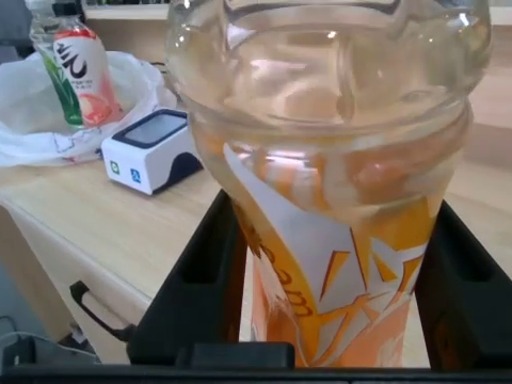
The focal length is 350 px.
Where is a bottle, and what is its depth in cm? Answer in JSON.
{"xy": [79, 48], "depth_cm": 52.2}
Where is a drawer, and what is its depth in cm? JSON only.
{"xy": [112, 299], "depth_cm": 37.7}
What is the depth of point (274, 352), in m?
0.06
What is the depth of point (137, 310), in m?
0.34
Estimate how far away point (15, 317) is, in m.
1.39
